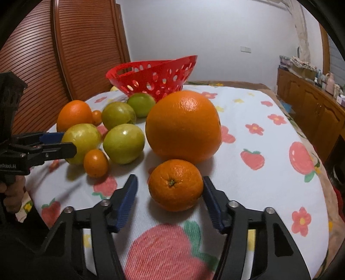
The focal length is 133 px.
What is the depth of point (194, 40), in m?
1.546
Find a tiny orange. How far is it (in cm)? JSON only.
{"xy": [96, 163], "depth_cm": 13.8}
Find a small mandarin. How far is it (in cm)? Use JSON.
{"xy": [175, 185], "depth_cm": 9.1}
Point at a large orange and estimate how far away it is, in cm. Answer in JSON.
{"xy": [183, 127], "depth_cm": 10.7}
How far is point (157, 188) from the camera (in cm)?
9.5
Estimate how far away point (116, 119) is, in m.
0.191
